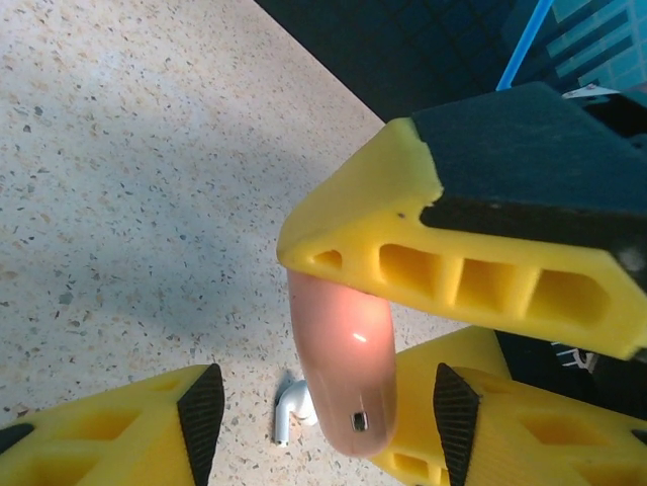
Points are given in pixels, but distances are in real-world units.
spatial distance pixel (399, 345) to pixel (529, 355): 7.8 in
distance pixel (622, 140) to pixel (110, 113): 8.2 in
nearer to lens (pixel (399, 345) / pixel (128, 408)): pixel (128, 408)
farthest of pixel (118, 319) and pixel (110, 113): pixel (110, 113)
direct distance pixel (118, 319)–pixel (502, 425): 5.6 in
